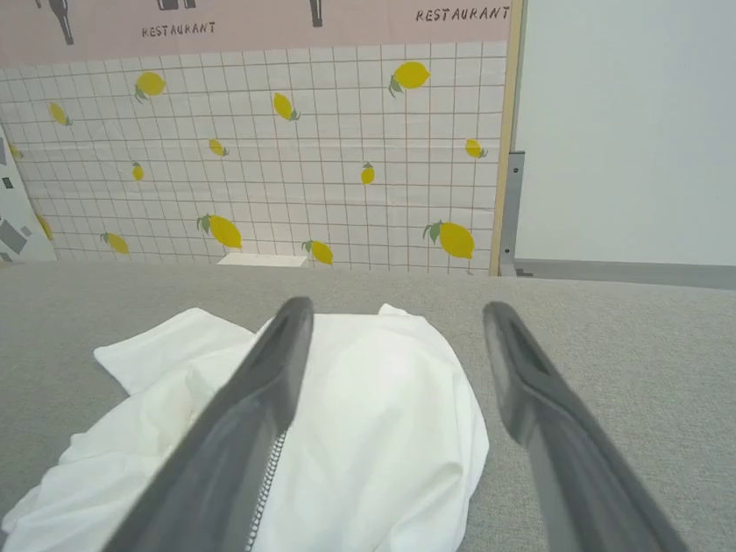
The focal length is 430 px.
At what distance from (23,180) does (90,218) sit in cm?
21.0

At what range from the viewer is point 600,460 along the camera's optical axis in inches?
2.64

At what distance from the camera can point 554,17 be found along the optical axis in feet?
2.892

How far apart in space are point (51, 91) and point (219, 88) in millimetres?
450

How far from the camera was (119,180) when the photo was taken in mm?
1128

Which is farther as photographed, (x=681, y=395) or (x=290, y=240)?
(x=290, y=240)

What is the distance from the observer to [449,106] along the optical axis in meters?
0.884

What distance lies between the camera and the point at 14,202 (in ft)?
4.044

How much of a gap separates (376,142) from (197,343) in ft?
2.223

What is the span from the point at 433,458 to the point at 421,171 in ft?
2.629

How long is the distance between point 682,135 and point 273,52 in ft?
3.019

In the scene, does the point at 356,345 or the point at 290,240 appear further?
the point at 290,240

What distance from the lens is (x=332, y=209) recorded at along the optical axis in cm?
104.3

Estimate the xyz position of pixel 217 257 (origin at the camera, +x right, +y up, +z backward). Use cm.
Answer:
(-38.7, 4.9, -114.2)

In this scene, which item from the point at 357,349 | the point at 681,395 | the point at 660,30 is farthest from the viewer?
the point at 660,30

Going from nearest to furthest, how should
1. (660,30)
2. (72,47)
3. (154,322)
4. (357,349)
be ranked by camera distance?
(357,349) → (154,322) → (660,30) → (72,47)

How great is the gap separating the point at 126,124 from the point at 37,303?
0.709 metres

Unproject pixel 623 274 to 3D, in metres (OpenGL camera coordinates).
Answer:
(0.667, 0.003, -1.100)

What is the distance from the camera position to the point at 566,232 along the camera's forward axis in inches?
43.03

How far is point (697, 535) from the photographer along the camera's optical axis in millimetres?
223

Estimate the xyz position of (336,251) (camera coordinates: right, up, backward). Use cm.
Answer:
(-7.5, 6.1, -109.4)

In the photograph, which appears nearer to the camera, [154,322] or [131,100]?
[154,322]

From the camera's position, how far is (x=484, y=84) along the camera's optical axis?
33.56 inches
